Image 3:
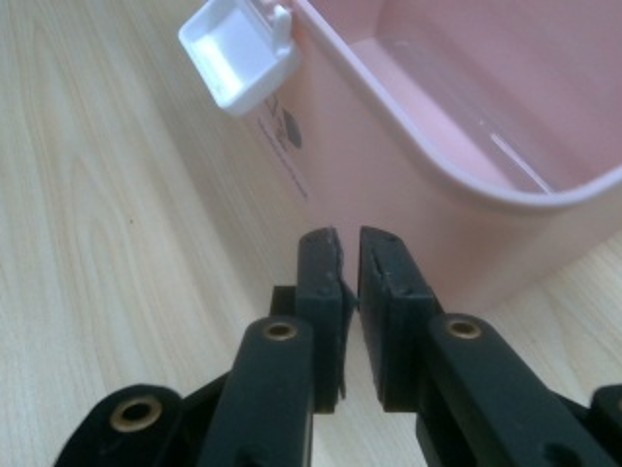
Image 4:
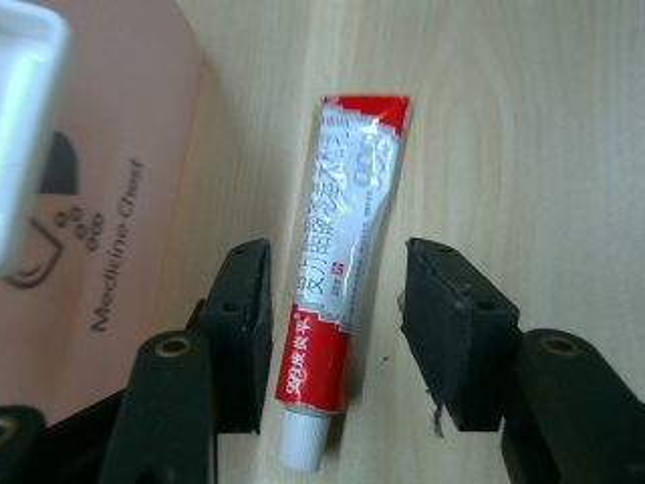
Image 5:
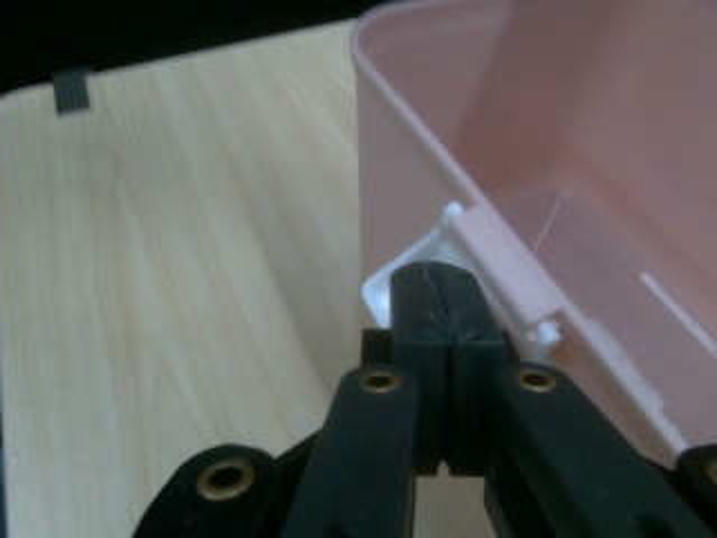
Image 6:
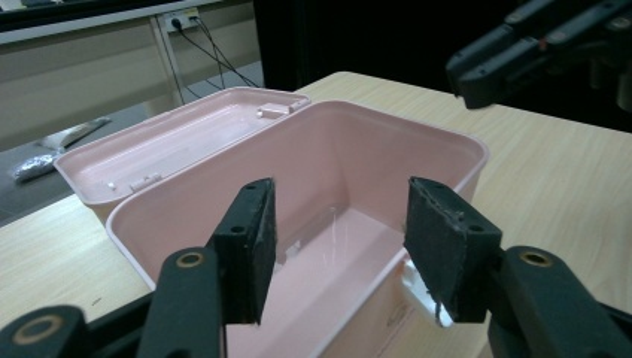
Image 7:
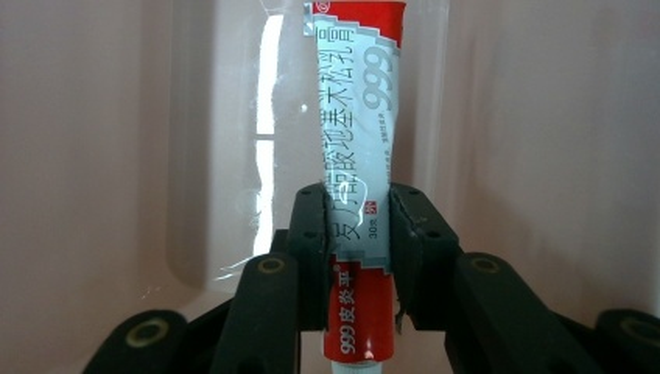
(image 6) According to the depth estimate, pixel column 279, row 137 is 0.28 meters from the camera.
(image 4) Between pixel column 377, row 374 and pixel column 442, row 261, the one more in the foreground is pixel column 442, row 261.
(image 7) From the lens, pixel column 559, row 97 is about 0.17 meters away.
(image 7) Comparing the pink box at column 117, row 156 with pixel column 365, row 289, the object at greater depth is the pink box at column 117, row 156.
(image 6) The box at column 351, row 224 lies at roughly 0.35 meters from the camera.
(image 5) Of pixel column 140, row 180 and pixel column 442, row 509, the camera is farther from pixel column 140, row 180.
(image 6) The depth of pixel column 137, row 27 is 1.35 meters.
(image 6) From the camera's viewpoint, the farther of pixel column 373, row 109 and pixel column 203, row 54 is pixel column 203, row 54.
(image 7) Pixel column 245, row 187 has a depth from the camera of 0.18 meters.
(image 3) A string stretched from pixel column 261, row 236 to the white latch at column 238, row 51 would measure 0.11 meters.
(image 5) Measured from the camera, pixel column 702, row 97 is 0.20 meters away.
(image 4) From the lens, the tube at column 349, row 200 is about 0.15 meters away.
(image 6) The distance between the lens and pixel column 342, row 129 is 0.31 meters.
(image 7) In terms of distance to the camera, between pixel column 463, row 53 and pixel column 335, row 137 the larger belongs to pixel column 463, row 53.
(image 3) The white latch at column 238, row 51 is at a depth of 0.14 meters.
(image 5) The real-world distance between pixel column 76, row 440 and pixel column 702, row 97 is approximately 0.30 meters.
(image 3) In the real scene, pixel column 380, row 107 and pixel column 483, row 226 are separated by 0.04 meters, point to point.
